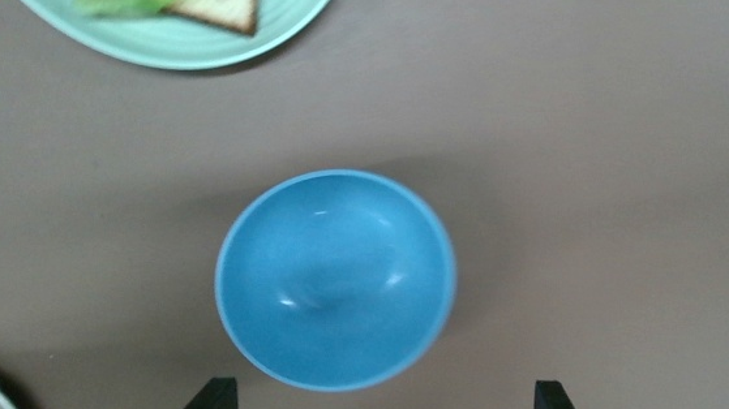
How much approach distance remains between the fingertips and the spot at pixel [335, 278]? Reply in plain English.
The gripper's remaining advance to be level with the spot at pixel [335, 278] is 0.168 m.
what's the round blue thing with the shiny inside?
an empty bowl
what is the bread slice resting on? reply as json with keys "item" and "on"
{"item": "bread slice", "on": "pale green plate"}
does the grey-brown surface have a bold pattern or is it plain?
plain
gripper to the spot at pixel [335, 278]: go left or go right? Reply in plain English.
To grasp the spot at pixel [335, 278], the jaws have to slide left.
